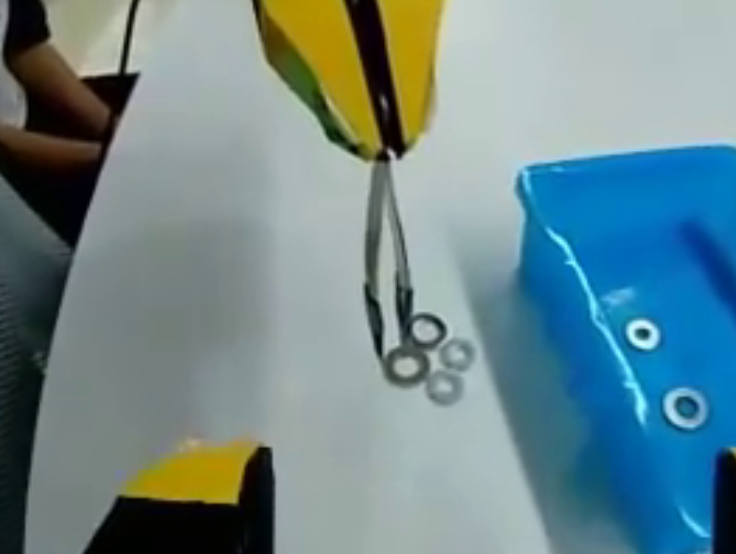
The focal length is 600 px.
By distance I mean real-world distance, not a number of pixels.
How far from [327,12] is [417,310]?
15.2 cm

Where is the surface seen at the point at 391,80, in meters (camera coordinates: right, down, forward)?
(0.005, -0.048, 0.142)

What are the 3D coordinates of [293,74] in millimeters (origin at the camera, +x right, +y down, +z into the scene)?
(-21, -51, 148)

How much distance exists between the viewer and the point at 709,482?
0.626ft

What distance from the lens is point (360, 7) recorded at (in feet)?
0.479

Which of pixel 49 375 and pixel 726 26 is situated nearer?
pixel 49 375

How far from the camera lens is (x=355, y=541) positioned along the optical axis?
196 mm

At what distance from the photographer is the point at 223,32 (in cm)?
45.9

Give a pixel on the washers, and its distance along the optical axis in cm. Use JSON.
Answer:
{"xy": [434, 355], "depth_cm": 24.6}

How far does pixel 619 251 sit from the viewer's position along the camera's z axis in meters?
0.272

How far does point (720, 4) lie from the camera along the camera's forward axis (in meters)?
0.498

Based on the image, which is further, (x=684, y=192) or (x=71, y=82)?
(x=71, y=82)

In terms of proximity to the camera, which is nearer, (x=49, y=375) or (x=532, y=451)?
(x=532, y=451)

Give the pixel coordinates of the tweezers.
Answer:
[377,246]

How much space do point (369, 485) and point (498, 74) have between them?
301 mm

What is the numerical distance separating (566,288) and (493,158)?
139 mm

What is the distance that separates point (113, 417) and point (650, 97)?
387 mm

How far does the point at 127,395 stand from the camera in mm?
240

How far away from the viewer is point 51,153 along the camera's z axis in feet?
2.175
